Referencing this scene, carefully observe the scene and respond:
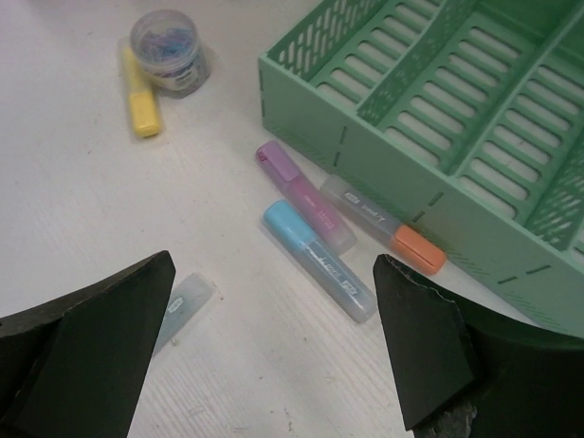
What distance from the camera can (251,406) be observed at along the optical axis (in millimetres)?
267

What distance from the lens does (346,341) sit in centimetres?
28.5

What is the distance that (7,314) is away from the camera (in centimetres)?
28.4

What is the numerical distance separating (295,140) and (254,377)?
198 mm

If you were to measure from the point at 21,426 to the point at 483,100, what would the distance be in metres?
0.412

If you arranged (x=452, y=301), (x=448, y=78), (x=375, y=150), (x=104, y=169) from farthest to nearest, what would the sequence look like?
(x=448, y=78), (x=104, y=169), (x=375, y=150), (x=452, y=301)

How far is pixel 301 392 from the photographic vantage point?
0.271 m

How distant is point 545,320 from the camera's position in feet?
0.926

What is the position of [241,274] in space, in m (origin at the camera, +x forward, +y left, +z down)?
(0.301, 0.041, 0.045)

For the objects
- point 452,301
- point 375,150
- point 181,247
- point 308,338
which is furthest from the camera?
point 181,247

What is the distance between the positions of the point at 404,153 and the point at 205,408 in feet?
0.746

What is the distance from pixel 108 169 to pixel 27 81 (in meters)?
0.137

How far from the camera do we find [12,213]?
12.36 inches

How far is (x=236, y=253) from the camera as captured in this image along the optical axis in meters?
0.307

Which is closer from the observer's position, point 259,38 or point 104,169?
point 104,169

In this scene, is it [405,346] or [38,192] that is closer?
[405,346]

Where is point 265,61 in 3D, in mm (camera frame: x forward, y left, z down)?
(268, 19, -114)

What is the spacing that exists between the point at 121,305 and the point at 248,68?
322 millimetres

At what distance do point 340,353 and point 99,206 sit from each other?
0.237 meters

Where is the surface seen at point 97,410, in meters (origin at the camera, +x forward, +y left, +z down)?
(0.092, 0.049, 0.049)

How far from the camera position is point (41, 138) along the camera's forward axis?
34.0cm

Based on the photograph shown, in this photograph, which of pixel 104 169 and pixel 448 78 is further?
pixel 448 78

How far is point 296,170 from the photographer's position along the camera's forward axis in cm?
31.9
